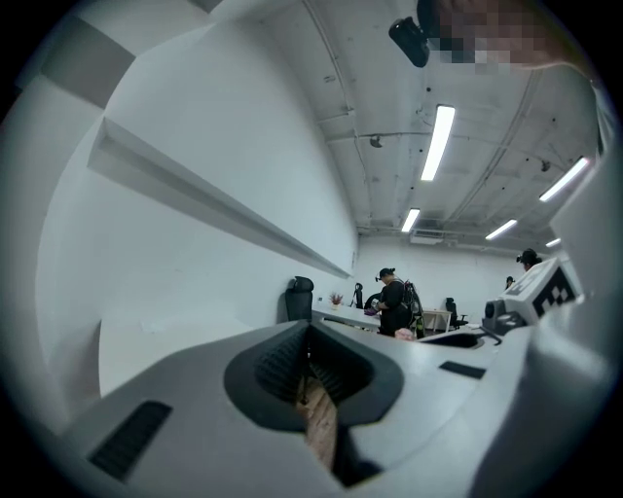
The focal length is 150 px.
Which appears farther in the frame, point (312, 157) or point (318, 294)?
point (318, 294)

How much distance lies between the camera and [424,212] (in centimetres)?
333.7

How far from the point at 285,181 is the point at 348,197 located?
2.421 meters

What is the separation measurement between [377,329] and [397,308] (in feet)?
1.544

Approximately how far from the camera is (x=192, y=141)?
440mm

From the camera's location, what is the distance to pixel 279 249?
1.358 metres

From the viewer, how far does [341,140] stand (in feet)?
5.644

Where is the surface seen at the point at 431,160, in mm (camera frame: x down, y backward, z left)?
(-1172, -1416, -1561)

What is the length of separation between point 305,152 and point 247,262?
119.6cm

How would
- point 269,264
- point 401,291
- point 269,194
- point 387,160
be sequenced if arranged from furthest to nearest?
point 387,160 > point 401,291 > point 269,264 > point 269,194

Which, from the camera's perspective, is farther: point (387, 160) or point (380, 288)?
point (380, 288)

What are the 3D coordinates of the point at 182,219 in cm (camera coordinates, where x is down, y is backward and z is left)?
(-15.2, -58.7, 64.7)

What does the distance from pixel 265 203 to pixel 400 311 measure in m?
2.006

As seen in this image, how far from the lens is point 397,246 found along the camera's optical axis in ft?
15.300

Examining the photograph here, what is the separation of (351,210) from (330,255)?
1950 millimetres

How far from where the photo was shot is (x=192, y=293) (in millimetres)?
650

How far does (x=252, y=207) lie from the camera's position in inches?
32.57

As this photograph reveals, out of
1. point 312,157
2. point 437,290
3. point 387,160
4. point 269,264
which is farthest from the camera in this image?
point 437,290

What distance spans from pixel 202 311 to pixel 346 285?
3.928 metres

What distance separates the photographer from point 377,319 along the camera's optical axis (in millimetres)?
1727

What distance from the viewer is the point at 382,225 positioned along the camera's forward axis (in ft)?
14.609

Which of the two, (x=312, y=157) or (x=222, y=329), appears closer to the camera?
(x=222, y=329)

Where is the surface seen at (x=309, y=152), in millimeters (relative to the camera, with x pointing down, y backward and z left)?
(-1046, -1402, 30)
